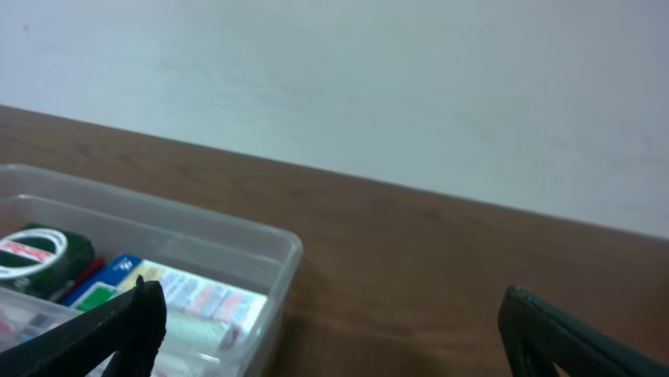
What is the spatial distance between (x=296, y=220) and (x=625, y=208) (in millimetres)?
570

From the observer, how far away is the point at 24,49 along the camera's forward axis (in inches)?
25.67

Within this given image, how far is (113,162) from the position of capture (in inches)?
21.99

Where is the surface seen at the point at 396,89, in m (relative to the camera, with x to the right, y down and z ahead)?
(0.105, -0.157, 0.545)

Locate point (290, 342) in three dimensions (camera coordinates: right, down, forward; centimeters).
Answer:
(-3.8, 14.4, 31.4)

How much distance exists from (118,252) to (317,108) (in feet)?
1.200

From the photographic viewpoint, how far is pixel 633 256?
52.5cm

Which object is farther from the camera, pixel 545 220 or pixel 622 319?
pixel 545 220

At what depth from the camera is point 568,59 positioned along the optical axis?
0.492 metres

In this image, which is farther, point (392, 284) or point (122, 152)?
point (122, 152)

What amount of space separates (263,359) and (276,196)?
0.930 ft

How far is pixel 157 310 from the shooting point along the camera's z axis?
9.2cm

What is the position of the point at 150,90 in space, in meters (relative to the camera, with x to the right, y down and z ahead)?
(-0.340, -0.181, 0.632)

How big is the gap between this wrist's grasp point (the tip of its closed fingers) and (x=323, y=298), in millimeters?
284

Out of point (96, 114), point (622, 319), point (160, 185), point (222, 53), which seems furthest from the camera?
point (96, 114)

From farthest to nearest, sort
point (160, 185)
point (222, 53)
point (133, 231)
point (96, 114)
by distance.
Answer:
point (96, 114)
point (222, 53)
point (160, 185)
point (133, 231)

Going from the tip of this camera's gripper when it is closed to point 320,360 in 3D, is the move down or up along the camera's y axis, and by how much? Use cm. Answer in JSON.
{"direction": "down", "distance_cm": 12.0}

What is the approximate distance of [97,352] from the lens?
6.9 centimetres

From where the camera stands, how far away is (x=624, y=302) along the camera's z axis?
16.81 inches

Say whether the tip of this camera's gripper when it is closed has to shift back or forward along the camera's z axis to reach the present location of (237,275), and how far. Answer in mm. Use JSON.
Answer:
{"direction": "forward", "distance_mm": 236}

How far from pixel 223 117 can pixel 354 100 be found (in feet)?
0.810

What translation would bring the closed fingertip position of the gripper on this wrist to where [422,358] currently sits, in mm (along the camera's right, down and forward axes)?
(86, 126, 222)

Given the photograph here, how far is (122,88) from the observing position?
0.642 meters

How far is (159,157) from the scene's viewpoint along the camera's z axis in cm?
59.5

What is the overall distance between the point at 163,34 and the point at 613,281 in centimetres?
79.0

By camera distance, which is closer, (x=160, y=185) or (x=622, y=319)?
(x=622, y=319)

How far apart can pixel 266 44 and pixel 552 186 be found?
0.543 meters
